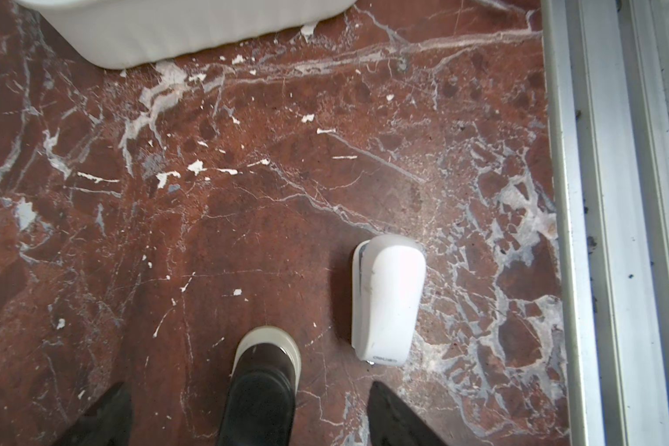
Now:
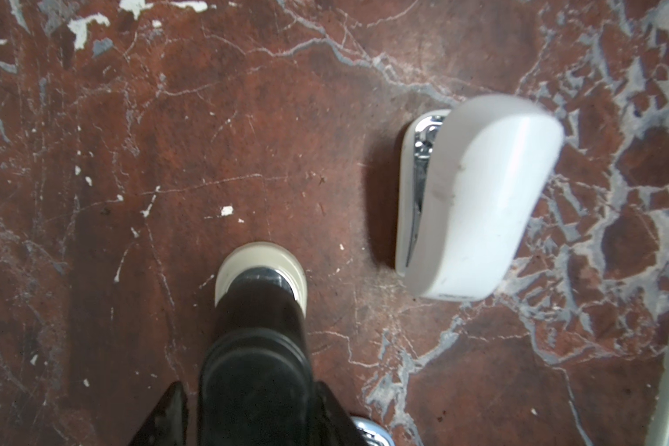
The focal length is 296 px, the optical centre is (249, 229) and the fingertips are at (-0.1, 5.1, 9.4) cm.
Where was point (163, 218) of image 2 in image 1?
[194, 293]
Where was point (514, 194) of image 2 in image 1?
[403, 288]
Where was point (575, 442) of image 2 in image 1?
out of view
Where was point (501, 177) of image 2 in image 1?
[394, 278]
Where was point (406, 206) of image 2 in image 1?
[355, 299]
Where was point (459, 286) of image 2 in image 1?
[383, 349]
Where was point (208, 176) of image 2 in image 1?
[227, 268]
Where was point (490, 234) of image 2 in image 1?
[394, 313]
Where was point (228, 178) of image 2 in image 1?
[240, 271]
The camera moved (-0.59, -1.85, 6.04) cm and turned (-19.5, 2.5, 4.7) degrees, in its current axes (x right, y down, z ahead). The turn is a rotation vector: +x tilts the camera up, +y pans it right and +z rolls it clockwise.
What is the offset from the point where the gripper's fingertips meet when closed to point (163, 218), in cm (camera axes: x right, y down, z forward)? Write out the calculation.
Same point in image 1: (194, 293)
Lens distortion: small, but non-square pixels can throw off triangulation
Estimated depth ≈ 12.3 cm
Right of the camera = (x - centre x) · depth / focal length = (163 - 249) · 12.3 / 296 = -3.6 cm
Down from the camera = (y - centre y) · depth / focal length = (218 - 229) · 12.3 / 296 = -0.5 cm
From the fingertips = (right, down, depth) - fingertips = (-3.6, -0.5, 12.3) - (-0.1, 5.1, 9.4) = (-3.5, -5.6, 2.9) cm
Between the fingers? no
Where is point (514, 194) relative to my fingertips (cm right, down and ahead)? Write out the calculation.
Same point in image 1: (403, 288)
Lens distortion: small
Without the rotation = (403, 288) rotated by (19.5, -2.5, -4.7) degrees = (387, 174)
Disparity in x = 387 - 514 = -127 px
Pixels from centre = 387 - 249 = 138 px
Depth = (focal length · move right - pixels from centre · move ahead) / disparity = (296 · (-0.59) - 138 · 6.04) / (-127) = (-174.64 - 833.52) / (-127) = -1008.16 / (-127) = 7.9 cm
Right of the camera = (x - centre x) · depth / focal length = (514 - 249) · 7.9 / 296 = 7.1 cm
Down from the camera = (y - centre y) · depth / focal length = (194 - 229) · 7.9 / 296 = -0.9 cm
From the fingertips = (right, down, depth) - fingertips = (7.1, -0.9, 7.9) - (-0.1, 5.1, 9.4) = (7.2, -6.0, -1.5) cm
Between the fingers? no
